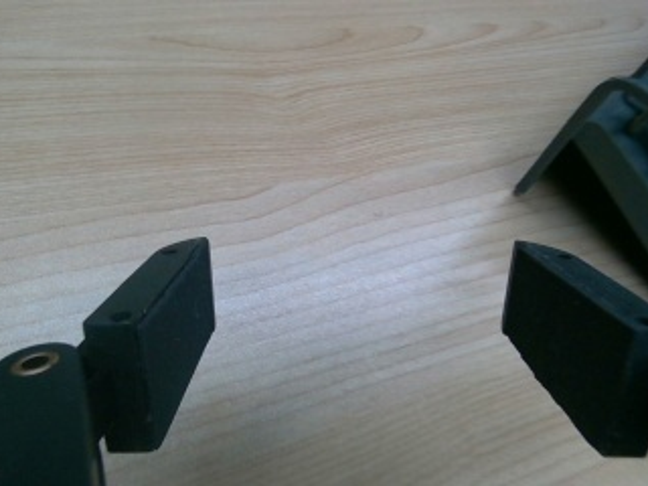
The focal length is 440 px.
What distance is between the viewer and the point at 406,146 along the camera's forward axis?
0.192 m

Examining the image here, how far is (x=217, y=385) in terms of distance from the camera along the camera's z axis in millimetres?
129

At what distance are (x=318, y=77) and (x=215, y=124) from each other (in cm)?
5.7

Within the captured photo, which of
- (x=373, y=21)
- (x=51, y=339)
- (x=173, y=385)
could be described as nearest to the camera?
(x=173, y=385)

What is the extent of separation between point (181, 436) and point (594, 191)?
0.642ft

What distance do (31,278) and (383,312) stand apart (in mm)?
114

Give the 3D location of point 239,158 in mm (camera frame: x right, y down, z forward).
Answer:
(-33, -33, 173)

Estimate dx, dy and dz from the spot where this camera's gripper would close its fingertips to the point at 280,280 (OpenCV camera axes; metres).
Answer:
(-0.023, 0.005, 0.037)

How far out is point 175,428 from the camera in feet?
0.398

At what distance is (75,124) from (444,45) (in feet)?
0.611

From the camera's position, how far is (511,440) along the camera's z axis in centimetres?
13.4

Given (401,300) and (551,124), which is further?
(551,124)

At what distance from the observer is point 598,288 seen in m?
0.075

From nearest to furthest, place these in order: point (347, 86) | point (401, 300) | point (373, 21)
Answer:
point (401, 300) < point (347, 86) < point (373, 21)

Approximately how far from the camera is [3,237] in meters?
0.140

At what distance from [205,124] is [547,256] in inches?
5.56

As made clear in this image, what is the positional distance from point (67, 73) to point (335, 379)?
165 mm

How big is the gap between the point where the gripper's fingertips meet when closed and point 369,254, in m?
0.049

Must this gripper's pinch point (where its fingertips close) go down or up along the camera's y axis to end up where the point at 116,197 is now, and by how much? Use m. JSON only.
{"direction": "up", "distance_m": 0.024}

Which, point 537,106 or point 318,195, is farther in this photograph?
point 537,106

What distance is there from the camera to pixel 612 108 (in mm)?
158

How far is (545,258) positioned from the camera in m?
0.086

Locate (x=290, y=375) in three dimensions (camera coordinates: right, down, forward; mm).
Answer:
(-10, 41, 135)

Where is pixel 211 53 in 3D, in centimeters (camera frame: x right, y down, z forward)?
(-5.2, -8.8, 20.3)

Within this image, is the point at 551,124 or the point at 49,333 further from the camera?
the point at 551,124

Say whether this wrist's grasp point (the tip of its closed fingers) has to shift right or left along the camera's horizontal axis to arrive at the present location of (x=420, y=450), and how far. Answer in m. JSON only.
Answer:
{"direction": "right", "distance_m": 0.020}

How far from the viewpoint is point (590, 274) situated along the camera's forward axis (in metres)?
0.079
